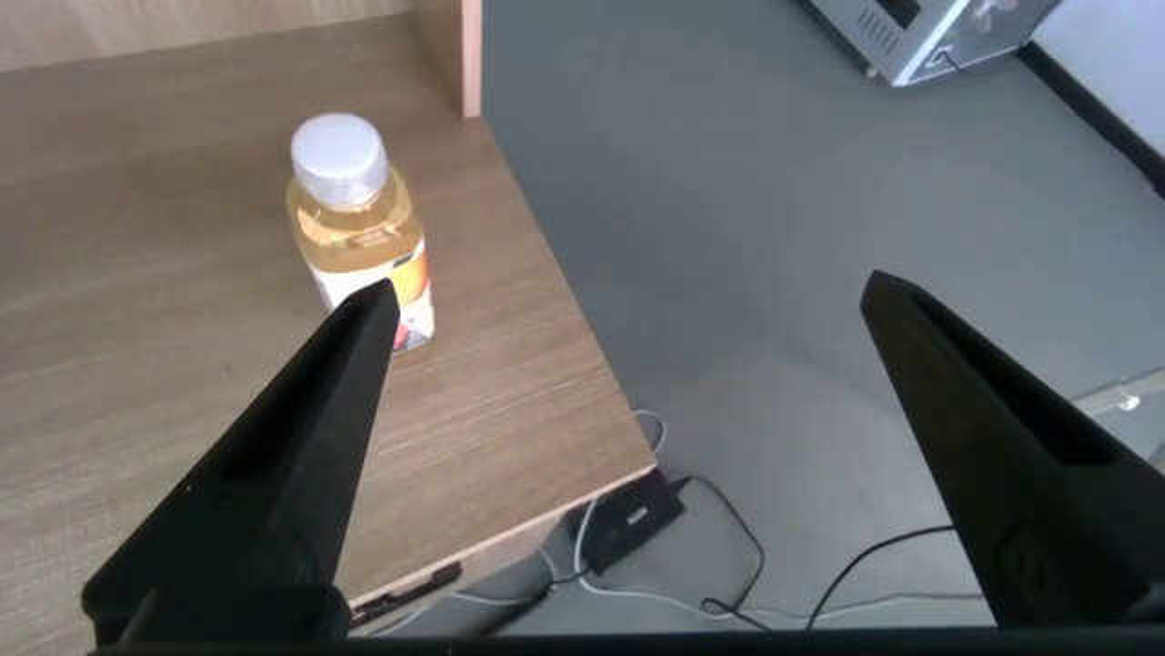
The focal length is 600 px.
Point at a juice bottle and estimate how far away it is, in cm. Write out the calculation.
Position in the image: (357, 230)
Edges: (303, 255), (415, 213)
Span in the image = sqrt((415 - 303)**2 + (255 - 213)**2) = 120 px
Actual span ~ 5.9 cm
Distance = focal length * actual span / span in the image = 600 * 5.9 / 120 = 29.5 cm
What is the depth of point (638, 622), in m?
1.070
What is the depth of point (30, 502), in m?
0.339
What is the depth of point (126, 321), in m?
0.400
